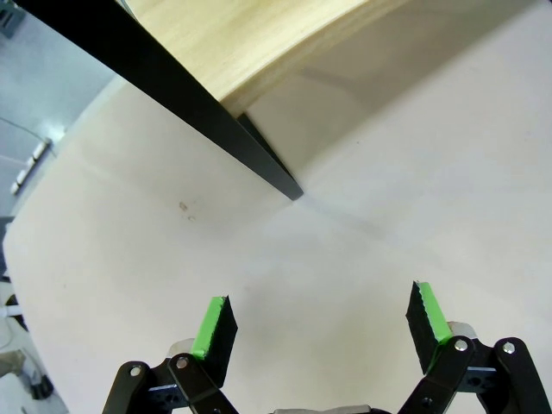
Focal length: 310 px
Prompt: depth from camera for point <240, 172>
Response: Around 10.3 inches

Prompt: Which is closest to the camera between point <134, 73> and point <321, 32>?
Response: Point <134, 73>

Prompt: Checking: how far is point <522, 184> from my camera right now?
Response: Around 8.2 inches

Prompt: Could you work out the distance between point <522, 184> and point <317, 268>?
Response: Around 7.6 inches

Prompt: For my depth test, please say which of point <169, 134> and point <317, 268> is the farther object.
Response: Point <169, 134>

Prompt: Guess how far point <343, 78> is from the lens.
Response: Around 9.9 inches

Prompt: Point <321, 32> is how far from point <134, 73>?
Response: Around 2.4 inches

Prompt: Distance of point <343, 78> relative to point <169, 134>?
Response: Around 6.7 inches

